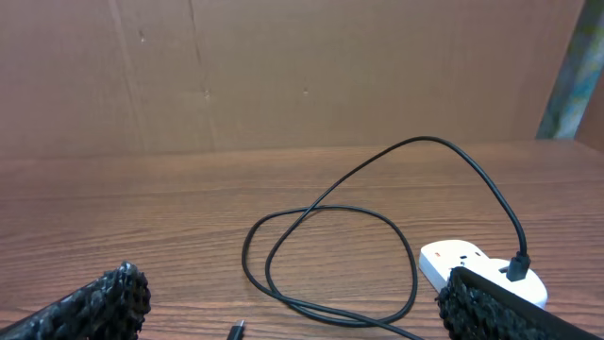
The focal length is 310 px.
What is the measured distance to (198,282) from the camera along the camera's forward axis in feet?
1.090

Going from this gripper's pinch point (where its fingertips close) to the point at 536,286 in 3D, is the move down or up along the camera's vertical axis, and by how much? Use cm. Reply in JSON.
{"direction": "down", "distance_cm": 5.9}

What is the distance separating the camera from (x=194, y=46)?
21.99 inches

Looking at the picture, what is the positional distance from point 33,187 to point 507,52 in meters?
0.892

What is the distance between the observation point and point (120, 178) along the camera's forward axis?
0.553 meters

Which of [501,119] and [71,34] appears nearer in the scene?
[71,34]

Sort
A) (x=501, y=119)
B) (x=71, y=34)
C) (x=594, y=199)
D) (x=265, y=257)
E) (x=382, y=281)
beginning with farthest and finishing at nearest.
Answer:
1. (x=501, y=119)
2. (x=71, y=34)
3. (x=594, y=199)
4. (x=265, y=257)
5. (x=382, y=281)

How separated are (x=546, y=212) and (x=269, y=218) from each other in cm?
38.5

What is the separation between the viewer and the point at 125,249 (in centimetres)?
38.2

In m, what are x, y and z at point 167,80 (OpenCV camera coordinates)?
(-0.252, -0.169, 0.584)

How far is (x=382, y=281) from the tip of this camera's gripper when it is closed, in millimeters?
260

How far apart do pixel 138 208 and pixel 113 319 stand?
1.422ft

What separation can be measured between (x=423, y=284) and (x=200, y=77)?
50.7 cm

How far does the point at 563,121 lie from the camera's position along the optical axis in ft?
2.055

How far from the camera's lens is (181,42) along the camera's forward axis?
0.554 m

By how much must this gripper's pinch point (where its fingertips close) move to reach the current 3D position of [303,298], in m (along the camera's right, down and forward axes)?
(0.005, 0.096, 0.213)

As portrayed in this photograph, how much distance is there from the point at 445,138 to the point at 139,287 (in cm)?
66.2

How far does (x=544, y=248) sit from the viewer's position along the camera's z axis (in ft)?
1.178

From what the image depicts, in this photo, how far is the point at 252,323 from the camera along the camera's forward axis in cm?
28.7

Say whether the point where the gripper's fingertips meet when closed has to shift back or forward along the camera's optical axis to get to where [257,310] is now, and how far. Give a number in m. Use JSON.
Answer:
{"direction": "forward", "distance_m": 0.205}

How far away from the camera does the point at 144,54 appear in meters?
0.562

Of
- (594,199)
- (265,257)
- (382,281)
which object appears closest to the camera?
(382,281)

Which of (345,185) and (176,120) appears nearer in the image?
(345,185)

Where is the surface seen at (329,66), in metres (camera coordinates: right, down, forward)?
(0.058, -0.192, 0.575)

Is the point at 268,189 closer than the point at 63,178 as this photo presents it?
Yes

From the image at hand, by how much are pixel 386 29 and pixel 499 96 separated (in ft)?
0.882

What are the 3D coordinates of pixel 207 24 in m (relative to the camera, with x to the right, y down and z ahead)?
(-0.164, -0.258, 0.542)
